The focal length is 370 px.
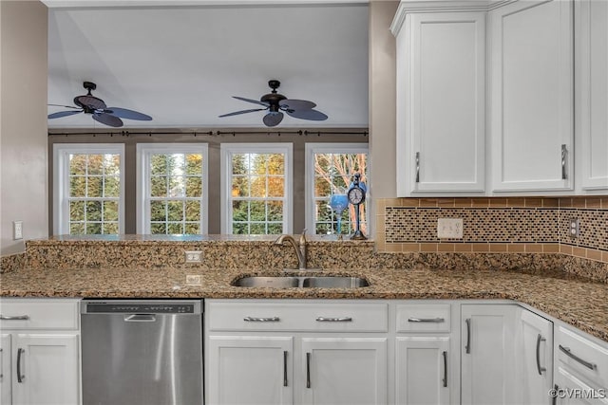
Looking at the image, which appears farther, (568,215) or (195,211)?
(195,211)

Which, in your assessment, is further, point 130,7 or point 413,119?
point 130,7

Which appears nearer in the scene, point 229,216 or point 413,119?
point 413,119

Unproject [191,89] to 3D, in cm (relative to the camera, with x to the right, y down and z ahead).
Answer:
(-123, -123, 401)

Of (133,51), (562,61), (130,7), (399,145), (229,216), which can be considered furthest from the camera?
(229,216)

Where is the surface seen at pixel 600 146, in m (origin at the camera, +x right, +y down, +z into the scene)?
(1.21, -0.23, 1.50)

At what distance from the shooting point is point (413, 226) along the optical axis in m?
2.14

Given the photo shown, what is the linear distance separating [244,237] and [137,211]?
3651mm

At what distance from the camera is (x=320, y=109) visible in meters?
4.65

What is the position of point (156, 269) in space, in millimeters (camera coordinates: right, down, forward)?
(-852, 389, 2121)

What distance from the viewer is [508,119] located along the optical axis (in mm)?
1800

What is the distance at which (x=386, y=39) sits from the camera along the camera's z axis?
218cm

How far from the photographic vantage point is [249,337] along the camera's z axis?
5.24 feet

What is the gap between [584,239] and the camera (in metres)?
1.93

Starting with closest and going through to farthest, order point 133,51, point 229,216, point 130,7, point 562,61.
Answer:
point 562,61 < point 130,7 < point 133,51 < point 229,216

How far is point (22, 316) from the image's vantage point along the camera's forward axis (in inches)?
63.2

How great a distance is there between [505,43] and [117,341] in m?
2.30

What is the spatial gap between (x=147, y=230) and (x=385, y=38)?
453 cm

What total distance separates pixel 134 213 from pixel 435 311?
4.87 metres

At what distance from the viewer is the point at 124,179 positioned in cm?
536

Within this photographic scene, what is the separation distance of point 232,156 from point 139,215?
161 cm

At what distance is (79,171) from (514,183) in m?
5.73

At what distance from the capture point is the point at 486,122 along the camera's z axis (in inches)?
73.0
